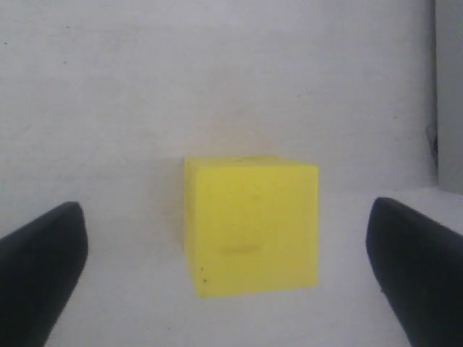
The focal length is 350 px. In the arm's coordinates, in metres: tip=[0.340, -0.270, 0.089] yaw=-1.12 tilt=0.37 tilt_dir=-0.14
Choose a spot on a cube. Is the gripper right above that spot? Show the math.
Cube: pixel (251, 206)
Going straight down, the gripper lands at: (214, 223)
Offset right in the image ~ 0.017 m
Offset up in the image ~ 0.007 m
Image right, in the arm's axes = (cos(yaw), sin(yaw)) = (cos(-1.12), sin(-1.12)) = (0.436, -0.900)
Image up, in the arm's axes = (-sin(yaw), cos(yaw)) = (0.900, 0.436)
Move = offset right * image right + offset up * image up = 0.017 * (0.436, -0.900) + 0.007 * (0.900, 0.436) = (0.014, -0.012) m
Goal = tip + move = (0.340, -0.270) + (0.014, -0.012) = (0.354, -0.282) m
Length of the move = sqrt(0.014**2 + (-0.012)**2) = 0.018 m
Lined up (within 0.02 m)? 0.018 < 0.02, so yes
